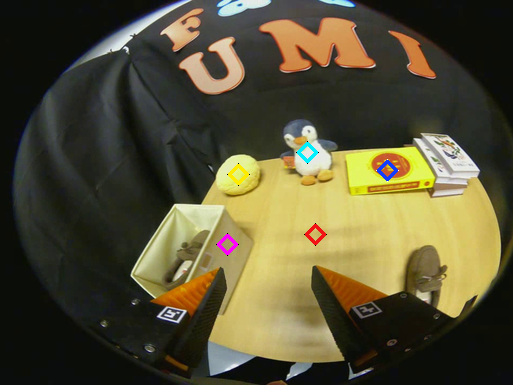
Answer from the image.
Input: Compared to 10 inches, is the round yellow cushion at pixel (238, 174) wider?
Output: No
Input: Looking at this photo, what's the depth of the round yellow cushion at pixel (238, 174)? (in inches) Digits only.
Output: 22.5
